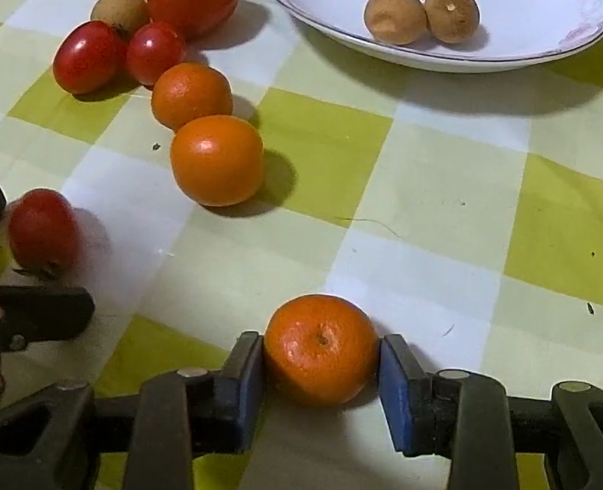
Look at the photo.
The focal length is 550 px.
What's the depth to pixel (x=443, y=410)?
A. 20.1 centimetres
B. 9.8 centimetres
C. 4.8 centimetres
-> B
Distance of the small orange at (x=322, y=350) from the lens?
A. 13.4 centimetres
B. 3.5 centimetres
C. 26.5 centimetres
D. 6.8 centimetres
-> A
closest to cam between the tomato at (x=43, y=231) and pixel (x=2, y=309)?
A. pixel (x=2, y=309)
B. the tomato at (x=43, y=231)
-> A
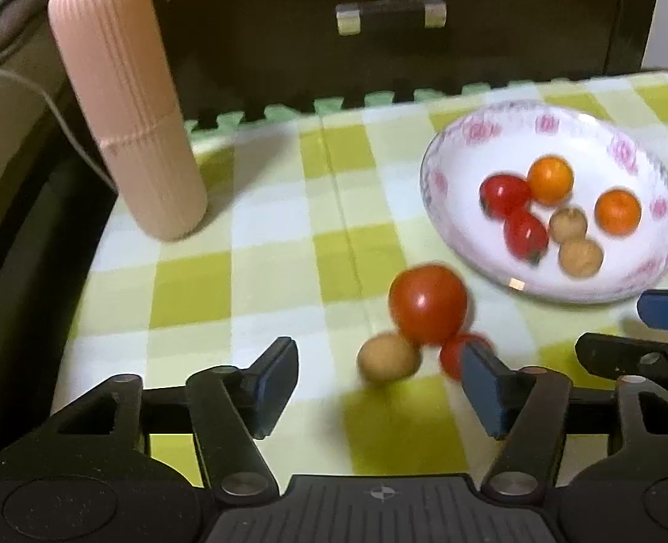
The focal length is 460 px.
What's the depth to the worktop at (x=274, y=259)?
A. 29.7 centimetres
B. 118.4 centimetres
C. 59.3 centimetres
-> A
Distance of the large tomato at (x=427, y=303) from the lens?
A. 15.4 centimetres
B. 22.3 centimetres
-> B
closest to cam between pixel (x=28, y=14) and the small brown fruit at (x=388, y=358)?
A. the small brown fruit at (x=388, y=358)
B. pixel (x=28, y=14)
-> A
